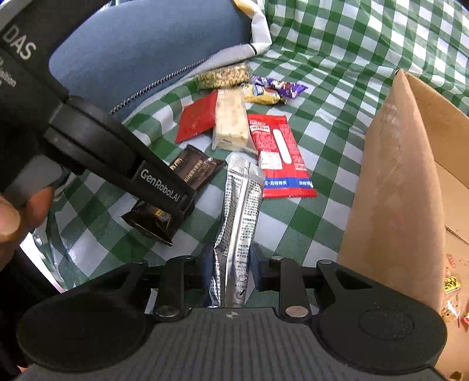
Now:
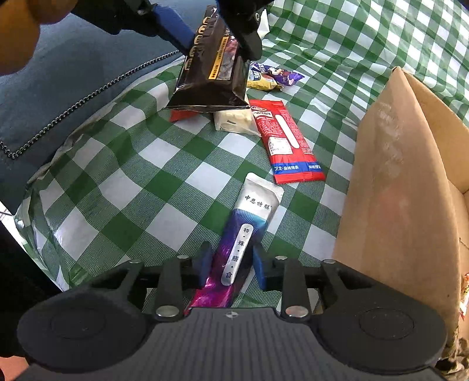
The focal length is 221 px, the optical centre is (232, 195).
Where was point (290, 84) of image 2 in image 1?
[294, 97]
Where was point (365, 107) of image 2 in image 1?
[373, 113]
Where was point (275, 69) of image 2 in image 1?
[278, 83]
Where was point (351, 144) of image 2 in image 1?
[358, 154]
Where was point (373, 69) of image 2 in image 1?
[379, 72]
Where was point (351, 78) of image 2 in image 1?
[359, 84]
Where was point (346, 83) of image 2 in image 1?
[353, 90]
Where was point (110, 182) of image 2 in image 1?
[119, 205]
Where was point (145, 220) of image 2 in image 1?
[150, 240]
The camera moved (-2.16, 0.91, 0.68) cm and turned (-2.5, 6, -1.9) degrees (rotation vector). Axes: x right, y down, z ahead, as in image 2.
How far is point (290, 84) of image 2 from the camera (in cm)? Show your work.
Same point in image 1: (294, 97)
Lens distortion: too large to triangulate
Estimated depth ≈ 29.4 cm
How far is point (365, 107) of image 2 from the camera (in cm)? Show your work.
Same point in image 1: (373, 113)
Lens distortion: too large to triangulate
Estimated depth ≈ 35.2 cm
